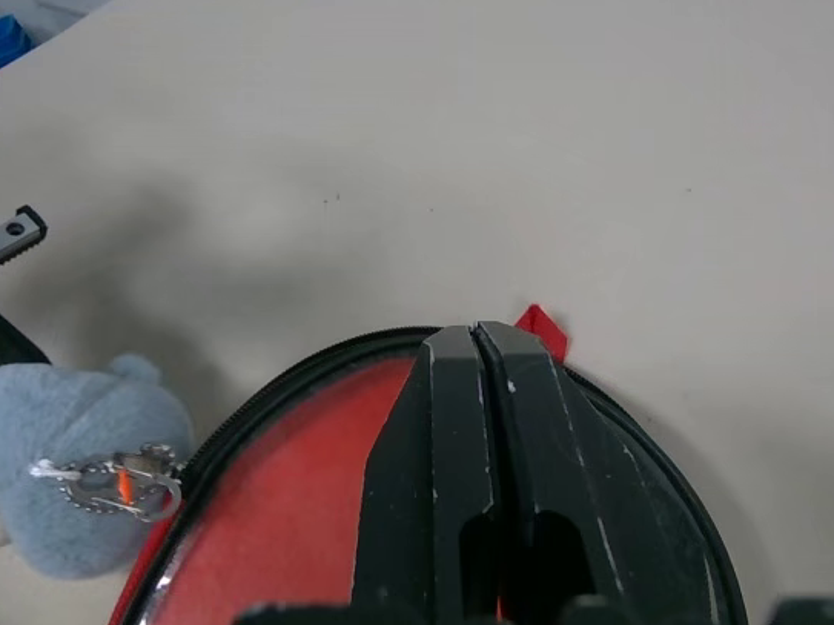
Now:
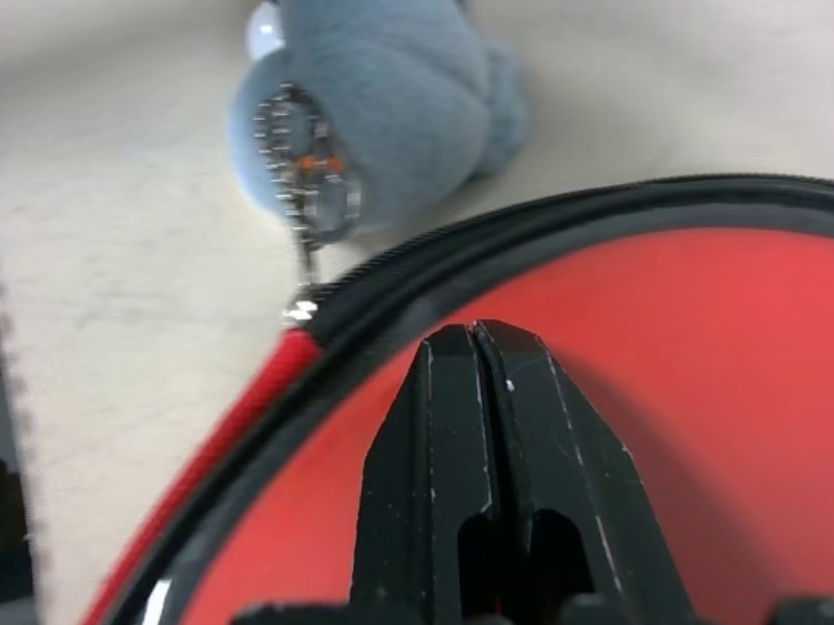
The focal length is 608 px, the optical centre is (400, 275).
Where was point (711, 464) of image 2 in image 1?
[318, 468]
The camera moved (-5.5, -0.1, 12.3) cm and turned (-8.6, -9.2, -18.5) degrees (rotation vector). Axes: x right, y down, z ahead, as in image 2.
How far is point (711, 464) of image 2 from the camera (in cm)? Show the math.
In image 1: (318, 468)
Lens distortion: small
Corrected for the turn = (318, 468) rotated by (8.6, 9.2, 18.5) degrees = (376, 352)
Parallax in x = 376 − 711 = -335 px
Pixels from centre = 376 − 400 = -24 px
Depth = (focal length × move right − pixels from centre × move ahead) ÷ parallax = (608 × (-5.5) − (-24) × 12.3) ÷ (-335) = (-3344 − (-295.2)) ÷ (-335) = -3048.8 ÷ (-335) = 9.1 cm
